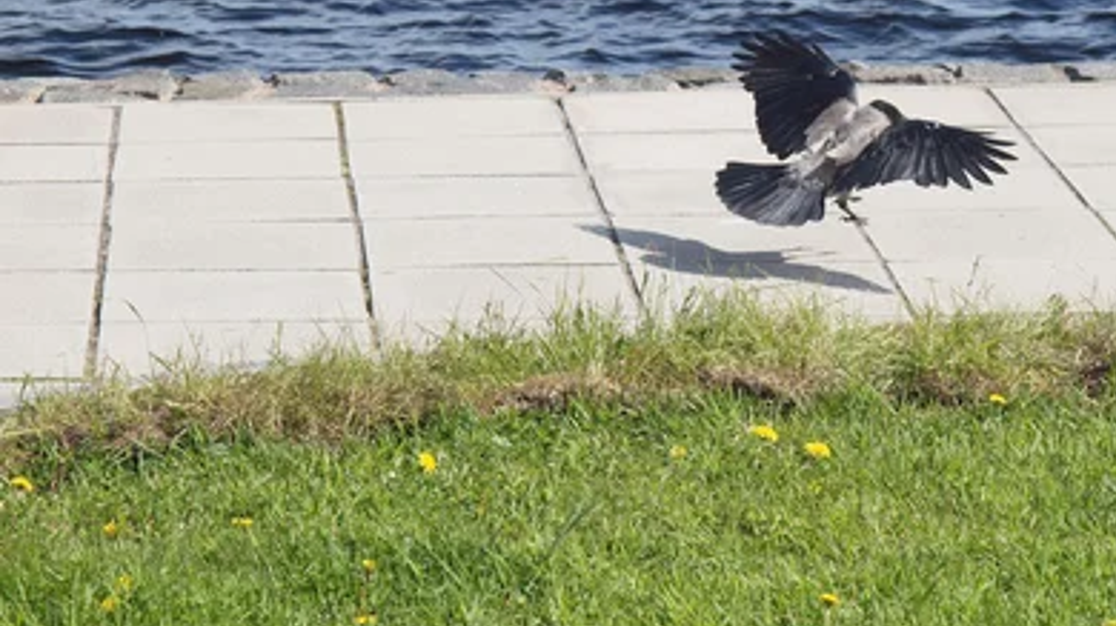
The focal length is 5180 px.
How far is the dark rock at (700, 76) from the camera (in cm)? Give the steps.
Edges: (671, 78), (738, 78)
Actual span ≈ 26.6 cm
Span in the image = 738 − 671 = 67 px
Distance from the camera = focal length × actual span ÷ span in the image = 5180 × 26.6 ÷ 67 = 2056.5 cm
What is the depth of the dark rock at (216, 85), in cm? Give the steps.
Edges: (177, 92), (269, 88)
Actual span ≈ 34.5 cm
Span in the image = √((269 − 177)² + (92 − 88)²) = 92 px
Distance from the camera = focal length × actual span ÷ span in the image = 5180 × 34.5 ÷ 92 = 1942.5 cm
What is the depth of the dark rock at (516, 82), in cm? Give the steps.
Edges: (475, 80), (570, 85)
Actual span ≈ 36.4 cm
Span in the image = √((570 − 475)² + (85 − 80)²) = 95 px
Distance from the camera = focal length × actual span ÷ span in the image = 5180 × 36.4 ÷ 95 = 1984.8 cm
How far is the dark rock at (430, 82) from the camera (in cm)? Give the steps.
Edges: (386, 82), (475, 82)
Actual span ≈ 33.9 cm
Span in the image = 475 − 386 = 89 px
Distance from the camera = focal length × actual span ÷ span in the image = 5180 × 33.9 ÷ 89 = 1973.1 cm
